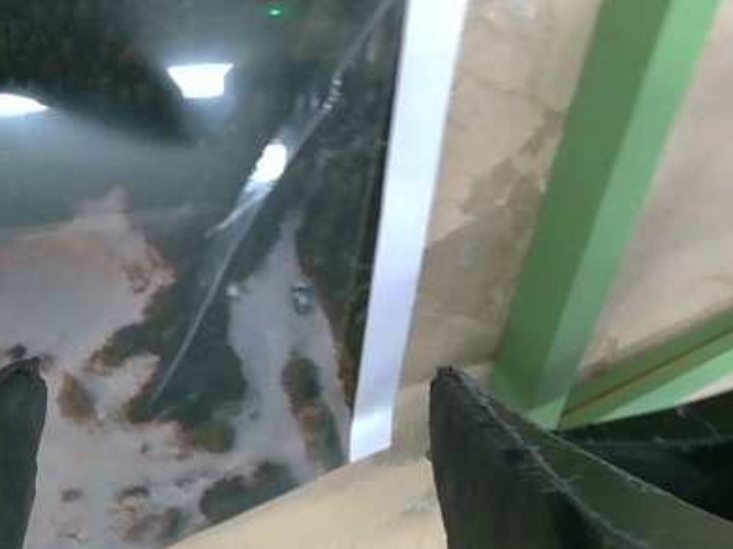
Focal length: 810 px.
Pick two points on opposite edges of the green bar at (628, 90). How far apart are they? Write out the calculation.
Actual size: about 2.8 cm
Opposite edges: (581, 73), (678, 109)
Size in the image = sqrt((678 - 581)^2 + (109 - 73)^2) = 103 px
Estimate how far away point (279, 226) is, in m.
0.188
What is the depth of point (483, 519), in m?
0.110
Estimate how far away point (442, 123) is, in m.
0.198
